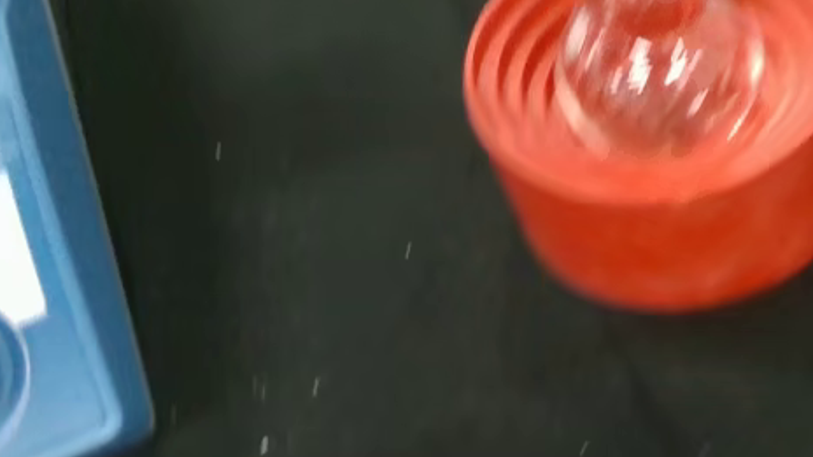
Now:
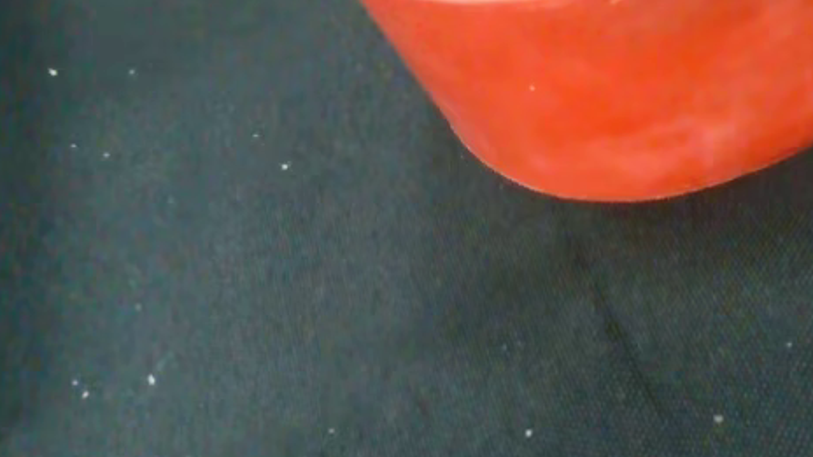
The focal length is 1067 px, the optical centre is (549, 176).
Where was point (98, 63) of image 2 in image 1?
[256, 150]
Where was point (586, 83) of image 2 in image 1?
[646, 240]
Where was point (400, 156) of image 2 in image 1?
[492, 255]
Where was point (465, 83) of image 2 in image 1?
[566, 226]
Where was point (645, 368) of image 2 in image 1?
[658, 417]
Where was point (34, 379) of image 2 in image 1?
[224, 380]
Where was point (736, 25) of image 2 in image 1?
[740, 219]
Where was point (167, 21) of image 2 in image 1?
[310, 126]
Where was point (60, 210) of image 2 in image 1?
[234, 260]
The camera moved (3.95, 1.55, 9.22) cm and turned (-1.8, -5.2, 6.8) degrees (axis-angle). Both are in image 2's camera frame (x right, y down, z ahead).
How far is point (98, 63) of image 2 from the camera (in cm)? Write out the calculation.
Match in image 1: (256, 150)
Lens distortion: small
Without the rotation = (256, 150) rotated by (1.8, 5.2, -6.8) degrees = (355, 146)
Shift in x = 355 − 98 = 257 px
Pixels from centre = 355 − 549 = -194 px
Depth = (focal length × move right − pixels from centre × move ahead) / shift = (1067 × 3.95 − (-194) × 9.22) / 257 = (4214.65 − (-1788.68)) / 257 = 6003.33 / 257 = 23.4 cm
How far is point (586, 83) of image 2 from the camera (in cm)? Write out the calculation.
Match in image 1: (646, 240)
Lens distortion: small
Without the rotation = (646, 240) rotated by (1.8, 5.2, -6.8) degrees = (749, 189)
Shift in x = 749 − 586 = 163 px
Pixels from centre = 749 − 549 = 200 px
Depth = (focal length × move right − pixels from centre × move ahead) / shift = (1067 × 3.95 − 200 × 9.22) / 163 = (4214.65 − 1844) / 163 = 2370.65 / 163 = 14.5 cm
